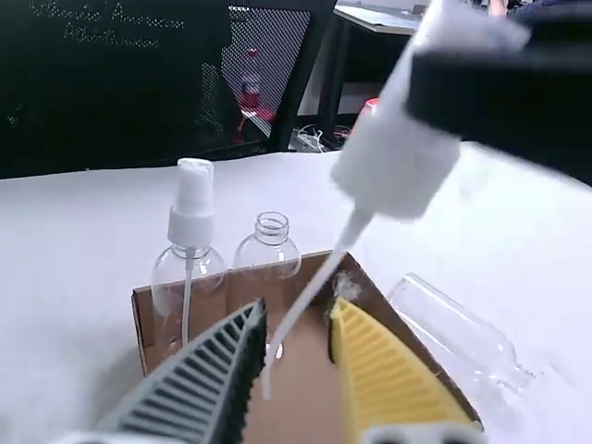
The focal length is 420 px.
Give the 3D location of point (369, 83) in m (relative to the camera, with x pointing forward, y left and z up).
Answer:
(2.233, -0.384, 0.744)

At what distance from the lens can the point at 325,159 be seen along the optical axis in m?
0.57

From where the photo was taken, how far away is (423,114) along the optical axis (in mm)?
78

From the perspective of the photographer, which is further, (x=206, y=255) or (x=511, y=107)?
(x=206, y=255)

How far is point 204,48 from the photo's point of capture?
0.54m

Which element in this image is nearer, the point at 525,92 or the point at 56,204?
the point at 525,92

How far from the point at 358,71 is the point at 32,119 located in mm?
1876

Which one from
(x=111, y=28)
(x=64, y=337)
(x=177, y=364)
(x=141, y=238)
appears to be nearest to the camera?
(x=177, y=364)

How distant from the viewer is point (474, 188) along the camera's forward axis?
56.6 centimetres

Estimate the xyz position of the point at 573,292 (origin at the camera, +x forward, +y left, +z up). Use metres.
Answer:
(0.411, -0.271, -0.068)

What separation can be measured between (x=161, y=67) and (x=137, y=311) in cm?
39.0

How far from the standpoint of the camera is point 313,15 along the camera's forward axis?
0.54 m

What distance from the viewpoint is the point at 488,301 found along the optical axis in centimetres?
38.3

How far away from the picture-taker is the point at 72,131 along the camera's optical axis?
1.864 ft

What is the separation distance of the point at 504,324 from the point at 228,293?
249mm

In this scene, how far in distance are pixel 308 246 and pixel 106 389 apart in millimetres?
212

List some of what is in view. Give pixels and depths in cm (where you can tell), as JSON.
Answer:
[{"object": "open bottle", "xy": [269, 250], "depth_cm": 24.6}, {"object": "capped bottle", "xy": [189, 269], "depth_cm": 22.3}, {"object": "thin tube", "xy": [311, 296]}]

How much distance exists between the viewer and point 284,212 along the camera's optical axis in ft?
1.49
